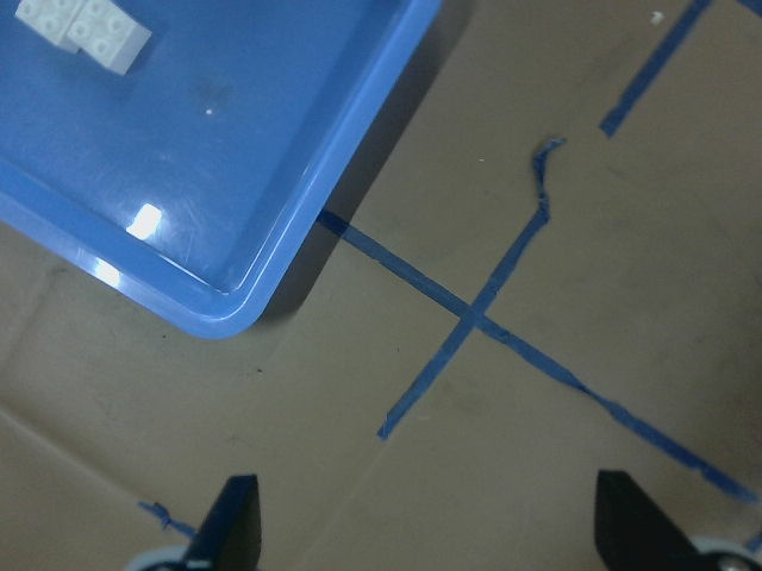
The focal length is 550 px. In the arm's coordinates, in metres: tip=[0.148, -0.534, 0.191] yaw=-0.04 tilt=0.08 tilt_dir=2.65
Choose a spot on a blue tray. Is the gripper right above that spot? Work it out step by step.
Blue tray: pixel (179, 177)
Spot straight below the gripper: (425, 352)
Gap right in the image ≈ -0.155 m
Gap up in the image ≈ 0.114 m
Image right, in the arm's axes = (cos(yaw), sin(yaw)) = (cos(-0.04), sin(-0.04)) = (0.999, -0.040)
Image up, in the arm's axes = (-sin(yaw), cos(yaw)) = (0.040, 0.999)
Move = gap right × image right + gap up × image up = -0.155 × (0.999, -0.040) + 0.114 × (0.040, 0.999) = (-0.150, 0.120) m
New position = tip + move = (0.148, -0.534) + (-0.150, 0.120) = (-0.002, -0.414) m
Length of the move = √((-0.150)² + 0.120²) = 0.192 m
Lined up (within 0.02 m)? 0.192 ≥ 0.02, so no
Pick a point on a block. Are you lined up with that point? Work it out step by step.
Block: pixel (101, 30)
Spot straight below the gripper: (425, 352)
Gap right in the image ≈ -0.186 m
Gap up in the image ≈ 0.199 m
Image right, in the arm's axes = (cos(yaw), sin(yaw)) = (cos(-0.04), sin(-0.04)) = (0.999, -0.040)
Image up, in the arm's axes = (-sin(yaw), cos(yaw)) = (0.040, 0.999)
Move = gap right × image right + gap up × image up = -0.186 × (0.999, -0.040) + 0.199 × (0.040, 0.999) = (-0.178, 0.206) m
New position = tip + move = (0.148, -0.534) + (-0.178, 0.206) = (-0.030, -0.328) m
Length of the move = √((-0.178)² + 0.206²) = 0.272 m
Lined up (within 0.02 m)? 0.272 ≥ 0.02, so no
